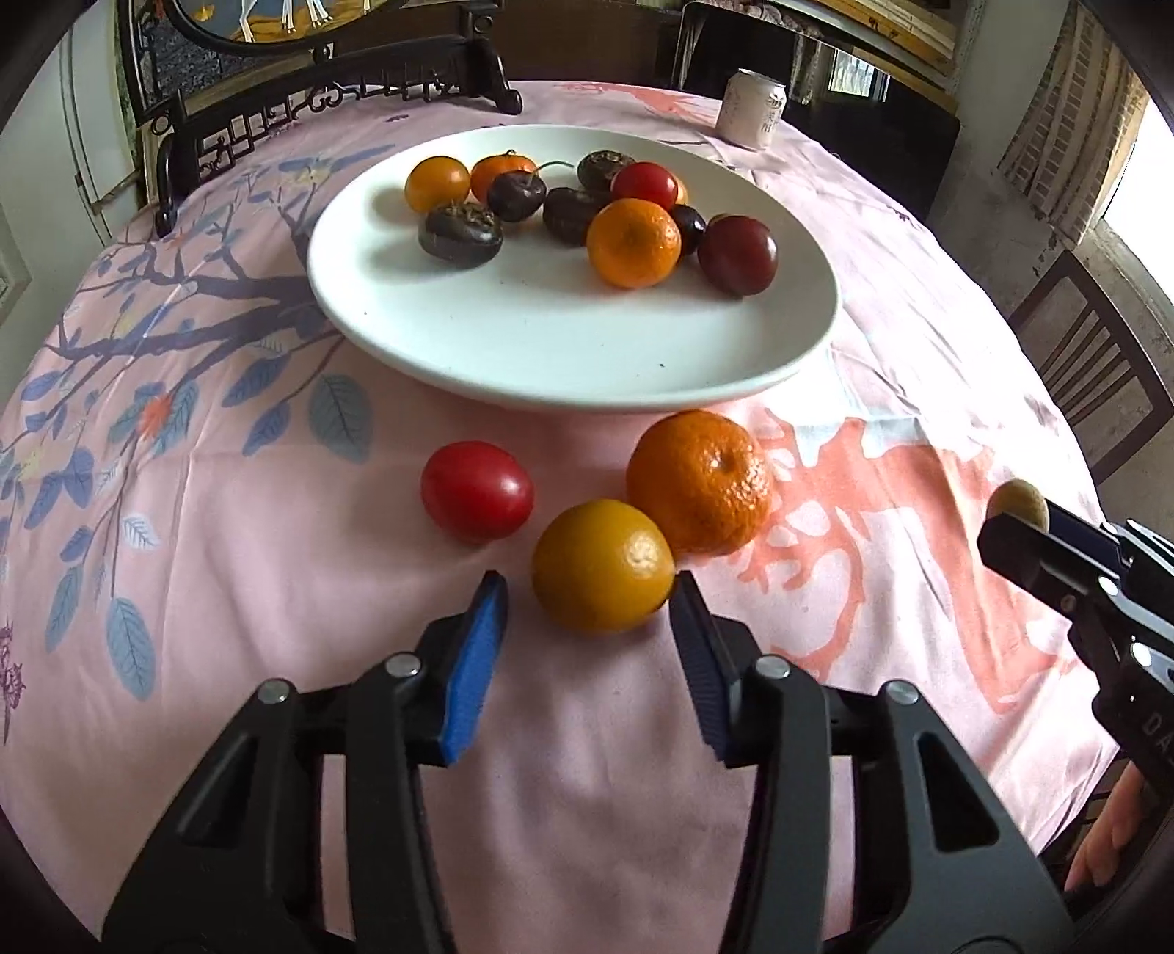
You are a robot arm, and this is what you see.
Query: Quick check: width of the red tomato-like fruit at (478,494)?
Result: 1.3 inches.
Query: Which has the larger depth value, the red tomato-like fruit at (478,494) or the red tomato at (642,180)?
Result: The red tomato.
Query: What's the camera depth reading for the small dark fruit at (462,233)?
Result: 6.8 inches.
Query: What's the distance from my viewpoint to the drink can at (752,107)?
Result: 13.1 inches.
